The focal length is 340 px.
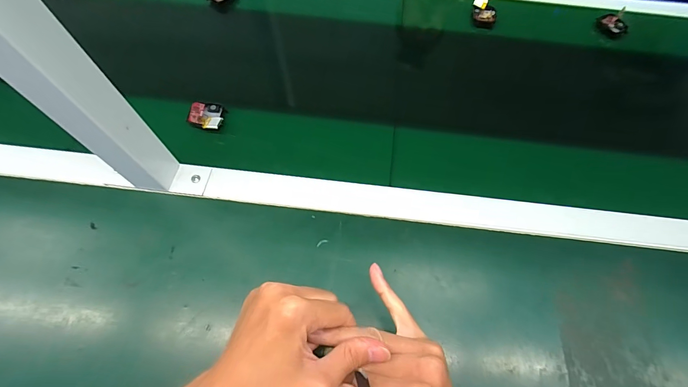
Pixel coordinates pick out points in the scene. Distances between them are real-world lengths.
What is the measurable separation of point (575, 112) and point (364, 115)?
769mm

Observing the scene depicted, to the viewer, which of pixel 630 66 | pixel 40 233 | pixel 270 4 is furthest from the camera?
pixel 630 66

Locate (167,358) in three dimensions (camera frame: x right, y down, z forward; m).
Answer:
(-0.170, 0.159, 0.339)

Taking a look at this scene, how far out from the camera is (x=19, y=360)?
334mm

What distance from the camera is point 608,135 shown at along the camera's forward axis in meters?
1.230

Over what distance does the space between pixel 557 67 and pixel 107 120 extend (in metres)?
1.330

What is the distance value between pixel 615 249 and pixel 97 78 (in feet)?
1.773

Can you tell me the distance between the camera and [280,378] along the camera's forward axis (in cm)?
22.5

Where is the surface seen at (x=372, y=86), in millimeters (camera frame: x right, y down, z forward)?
(108, -399, 1232)

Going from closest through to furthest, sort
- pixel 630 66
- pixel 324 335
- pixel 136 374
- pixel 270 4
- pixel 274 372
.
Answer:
pixel 274 372 → pixel 324 335 → pixel 136 374 → pixel 270 4 → pixel 630 66

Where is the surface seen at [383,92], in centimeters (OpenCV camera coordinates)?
(15.3, -38.5, 127.0)

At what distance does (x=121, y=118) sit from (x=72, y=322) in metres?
0.208

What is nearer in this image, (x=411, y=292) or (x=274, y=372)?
(x=274, y=372)

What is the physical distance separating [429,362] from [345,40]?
3.529 feet

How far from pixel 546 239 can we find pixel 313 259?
0.270 m

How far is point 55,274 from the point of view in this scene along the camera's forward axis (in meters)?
0.368

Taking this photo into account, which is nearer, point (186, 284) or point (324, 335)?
point (324, 335)

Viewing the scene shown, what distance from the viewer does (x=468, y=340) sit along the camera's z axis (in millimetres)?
338

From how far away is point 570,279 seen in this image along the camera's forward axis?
358 millimetres

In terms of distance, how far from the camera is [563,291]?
0.352 m

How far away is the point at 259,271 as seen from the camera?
1.224 feet

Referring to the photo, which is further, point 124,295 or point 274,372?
point 124,295

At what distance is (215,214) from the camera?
40.0 cm
